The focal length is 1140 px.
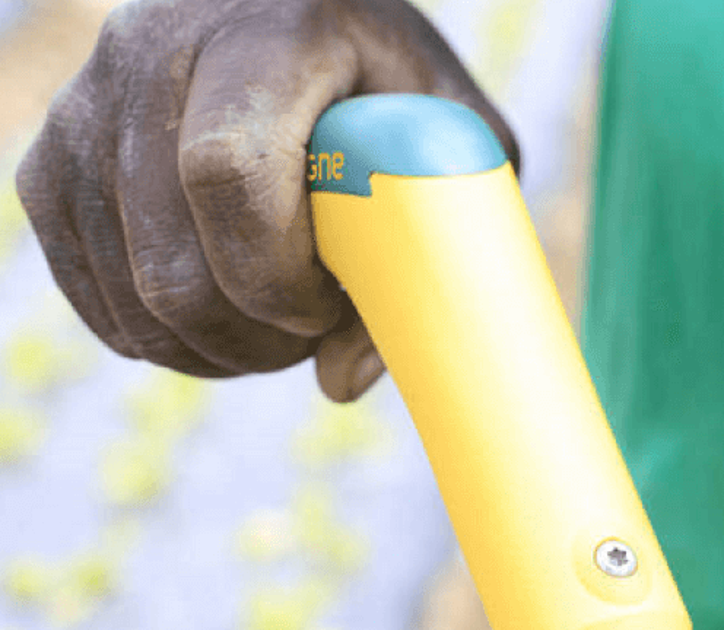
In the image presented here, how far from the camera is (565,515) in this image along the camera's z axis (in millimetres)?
577

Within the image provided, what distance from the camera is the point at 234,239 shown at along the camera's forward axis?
668mm

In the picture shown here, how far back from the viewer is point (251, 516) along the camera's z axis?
106 inches

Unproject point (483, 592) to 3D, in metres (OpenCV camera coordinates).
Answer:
(0.06, 0.15, 0.60)

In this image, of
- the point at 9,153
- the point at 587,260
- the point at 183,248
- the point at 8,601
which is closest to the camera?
the point at 183,248

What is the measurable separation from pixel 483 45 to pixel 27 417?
3.24m

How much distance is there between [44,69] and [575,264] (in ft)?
8.78

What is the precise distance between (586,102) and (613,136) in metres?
4.42

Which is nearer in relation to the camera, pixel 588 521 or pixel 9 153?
pixel 588 521

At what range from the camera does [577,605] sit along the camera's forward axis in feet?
1.80

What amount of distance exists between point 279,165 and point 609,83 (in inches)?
15.5

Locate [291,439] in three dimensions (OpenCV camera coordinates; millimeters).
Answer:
(-184, 324, 2950)

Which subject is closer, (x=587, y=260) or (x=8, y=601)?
(x=587, y=260)

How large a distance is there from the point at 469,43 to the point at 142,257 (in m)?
4.91

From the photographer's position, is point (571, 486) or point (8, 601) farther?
point (8, 601)

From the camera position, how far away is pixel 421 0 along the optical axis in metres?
5.89

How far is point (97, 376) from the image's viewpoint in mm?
3059

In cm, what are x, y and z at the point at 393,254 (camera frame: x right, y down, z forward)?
(2, -3, 65)

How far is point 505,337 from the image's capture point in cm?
62

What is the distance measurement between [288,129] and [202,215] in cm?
7

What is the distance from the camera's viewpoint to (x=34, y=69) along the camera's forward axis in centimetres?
528

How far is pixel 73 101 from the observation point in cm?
73

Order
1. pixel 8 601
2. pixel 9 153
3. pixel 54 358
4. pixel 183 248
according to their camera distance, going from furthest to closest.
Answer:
1. pixel 9 153
2. pixel 54 358
3. pixel 8 601
4. pixel 183 248
